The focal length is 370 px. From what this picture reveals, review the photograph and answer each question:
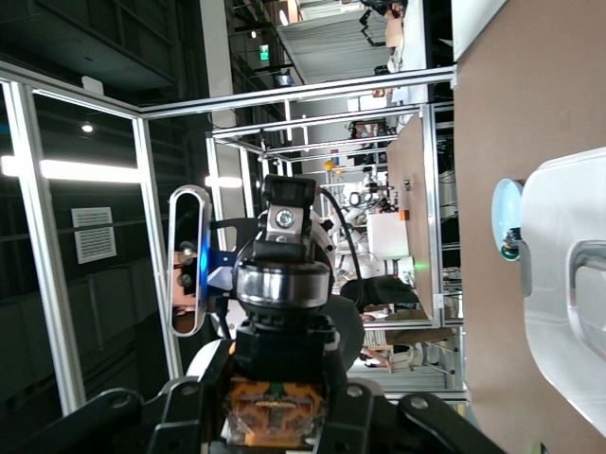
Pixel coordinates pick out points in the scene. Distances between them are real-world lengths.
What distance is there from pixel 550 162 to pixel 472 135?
2.619 ft

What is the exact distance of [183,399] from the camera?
0.368 ft

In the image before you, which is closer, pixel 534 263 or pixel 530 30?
pixel 534 263

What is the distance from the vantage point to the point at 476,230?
1.11m

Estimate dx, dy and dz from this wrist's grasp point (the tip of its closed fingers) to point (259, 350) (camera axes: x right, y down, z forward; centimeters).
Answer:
(-0.6, -1.5, -2.9)

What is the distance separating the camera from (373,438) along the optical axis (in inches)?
4.15

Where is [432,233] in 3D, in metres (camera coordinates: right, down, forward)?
(0.677, 0.025, 1.955)

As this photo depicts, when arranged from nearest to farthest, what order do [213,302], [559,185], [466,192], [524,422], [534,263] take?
[213,302]
[559,185]
[534,263]
[524,422]
[466,192]

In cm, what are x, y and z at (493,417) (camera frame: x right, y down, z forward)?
(55.6, 55.9, 107.1)

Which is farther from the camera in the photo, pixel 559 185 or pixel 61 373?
pixel 61 373

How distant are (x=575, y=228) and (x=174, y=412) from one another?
35.5 centimetres

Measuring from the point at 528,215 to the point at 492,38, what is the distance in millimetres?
676

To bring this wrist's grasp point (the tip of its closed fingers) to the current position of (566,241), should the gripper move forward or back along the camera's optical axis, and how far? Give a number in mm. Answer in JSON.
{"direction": "forward", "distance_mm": 172}

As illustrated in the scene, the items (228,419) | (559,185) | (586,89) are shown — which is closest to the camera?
(228,419)

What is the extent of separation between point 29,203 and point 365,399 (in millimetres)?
1073

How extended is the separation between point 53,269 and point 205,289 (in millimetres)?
872

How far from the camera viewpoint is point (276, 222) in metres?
0.15

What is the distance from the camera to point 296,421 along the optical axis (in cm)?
13.0

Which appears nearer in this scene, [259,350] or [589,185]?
[259,350]

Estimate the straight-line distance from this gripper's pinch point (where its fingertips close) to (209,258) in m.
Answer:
0.15

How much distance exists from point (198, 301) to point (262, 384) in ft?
0.52

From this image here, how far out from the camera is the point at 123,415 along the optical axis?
0.338 ft

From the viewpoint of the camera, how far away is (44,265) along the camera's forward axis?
931 mm

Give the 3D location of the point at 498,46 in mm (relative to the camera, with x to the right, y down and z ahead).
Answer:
(449, -423, 843)

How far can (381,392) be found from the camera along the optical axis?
0.405 ft

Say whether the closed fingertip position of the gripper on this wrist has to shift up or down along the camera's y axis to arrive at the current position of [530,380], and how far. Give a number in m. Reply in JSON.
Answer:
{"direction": "down", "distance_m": 0.278}

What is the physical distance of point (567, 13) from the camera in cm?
57.0
